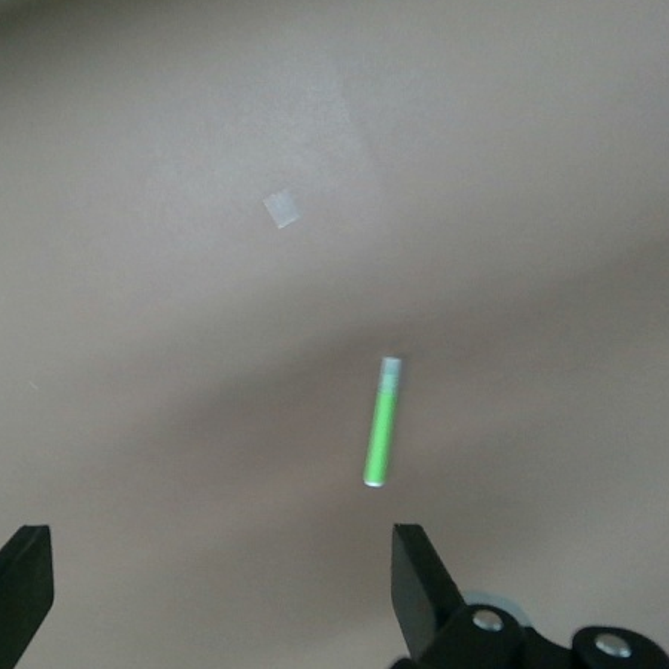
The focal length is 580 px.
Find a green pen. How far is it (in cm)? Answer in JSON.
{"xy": [379, 446], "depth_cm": 56.3}
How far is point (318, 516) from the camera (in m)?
0.58
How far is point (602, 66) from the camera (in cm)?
50.0
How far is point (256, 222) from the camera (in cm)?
53.6
